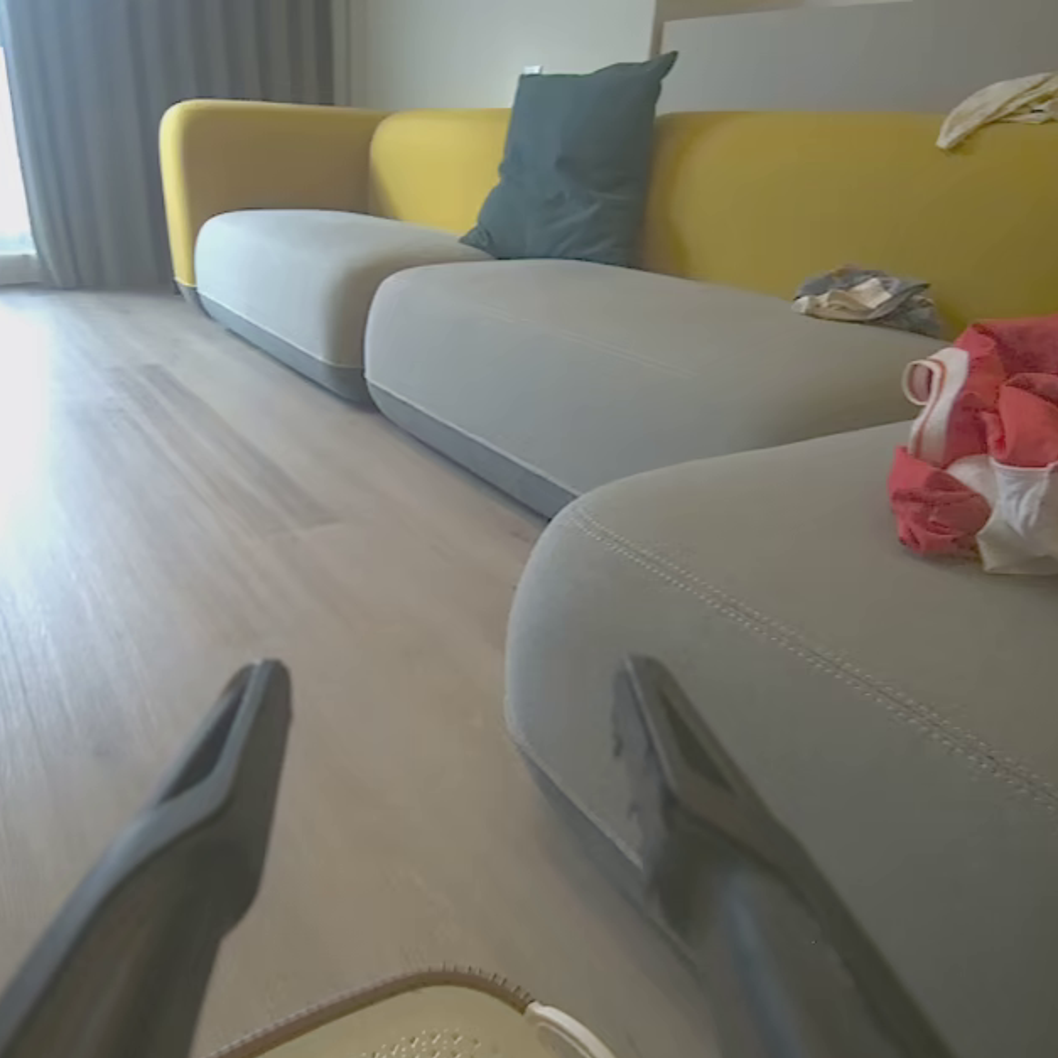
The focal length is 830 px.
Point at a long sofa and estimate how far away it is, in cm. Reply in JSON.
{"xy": [886, 211], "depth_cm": 133.2}
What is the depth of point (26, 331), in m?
2.521
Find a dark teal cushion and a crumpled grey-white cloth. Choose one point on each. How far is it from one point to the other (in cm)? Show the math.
Dark teal cushion: pixel (574, 161), depth ≈ 175.3 cm
Crumpled grey-white cloth: pixel (861, 297), depth ≈ 120.6 cm
Gap in the image plane ≈ 59.7 cm
Depth gap = 175.3 − 120.6 = 54.7 cm
Straight-line distance = √(gap in the image plane² + depth gap²) = √(59.7² + 54.7²) = 81.0 cm
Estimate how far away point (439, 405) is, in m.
1.560
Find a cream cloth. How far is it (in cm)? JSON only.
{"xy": [1045, 98], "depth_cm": 123.6}
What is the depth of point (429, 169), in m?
2.402
